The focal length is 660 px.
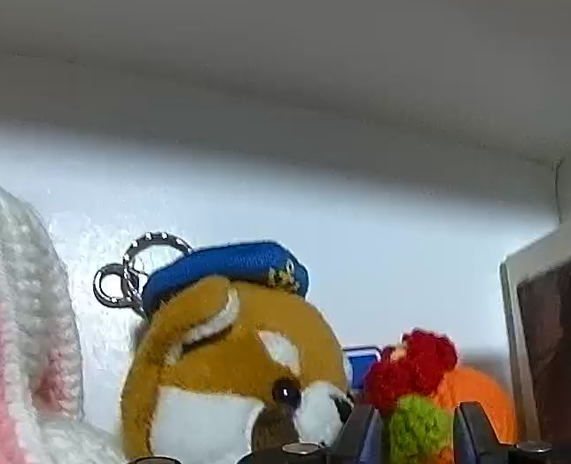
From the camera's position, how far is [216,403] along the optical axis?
149mm

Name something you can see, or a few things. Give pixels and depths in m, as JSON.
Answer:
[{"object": "crocheted toy", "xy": [418, 379], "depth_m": 0.193}, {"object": "plush dog", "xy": [232, 371], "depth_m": 0.154}]

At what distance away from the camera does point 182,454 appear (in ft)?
0.477

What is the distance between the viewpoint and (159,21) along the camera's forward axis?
0.708 feet

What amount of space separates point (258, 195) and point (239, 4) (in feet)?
0.225

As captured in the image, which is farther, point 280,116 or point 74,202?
point 280,116

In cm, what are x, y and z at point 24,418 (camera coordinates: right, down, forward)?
(-5.4, 3.6, 12.4)

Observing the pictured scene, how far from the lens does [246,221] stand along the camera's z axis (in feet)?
0.767

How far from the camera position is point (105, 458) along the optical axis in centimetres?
13.6

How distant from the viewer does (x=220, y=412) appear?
0.149m

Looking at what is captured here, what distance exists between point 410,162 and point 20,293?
172 millimetres

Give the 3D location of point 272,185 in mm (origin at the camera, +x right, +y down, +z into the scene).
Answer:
(-5, -17, 243)

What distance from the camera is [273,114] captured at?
0.255 meters

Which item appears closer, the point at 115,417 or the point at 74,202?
the point at 115,417

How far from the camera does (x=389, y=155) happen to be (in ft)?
0.865

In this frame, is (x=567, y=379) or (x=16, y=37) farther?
(x=16, y=37)

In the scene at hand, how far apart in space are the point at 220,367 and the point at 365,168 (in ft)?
0.419

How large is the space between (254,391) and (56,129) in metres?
0.127
